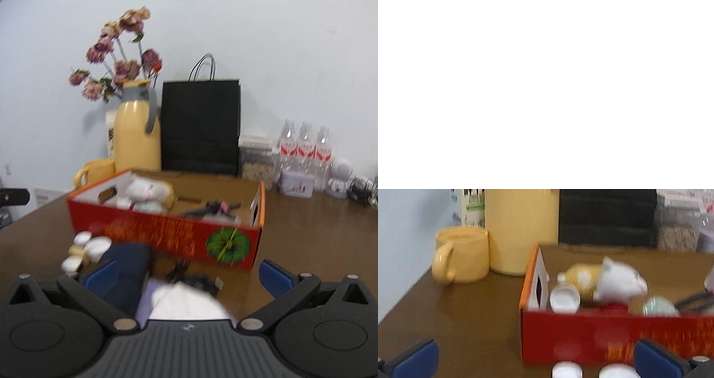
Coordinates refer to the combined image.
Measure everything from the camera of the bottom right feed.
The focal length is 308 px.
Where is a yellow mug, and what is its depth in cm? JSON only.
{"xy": [461, 256], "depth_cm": 50.3}
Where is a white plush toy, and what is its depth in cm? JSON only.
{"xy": [621, 281], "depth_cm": 35.4}
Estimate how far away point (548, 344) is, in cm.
29.9
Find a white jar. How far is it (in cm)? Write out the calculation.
Position in the image: (564, 299)
Opposite edges: (549, 298), (580, 298)
Size in the image = 580 − 549 = 31 px
True size ≈ 4.2 cm
Distance from the camera = focal length × true size / size in the image = 308 × 4.2 / 31 = 41.7 cm
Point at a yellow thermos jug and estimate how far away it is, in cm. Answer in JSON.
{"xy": [522, 197], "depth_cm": 50.9}
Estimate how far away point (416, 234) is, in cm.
81.7
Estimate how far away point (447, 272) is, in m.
0.500
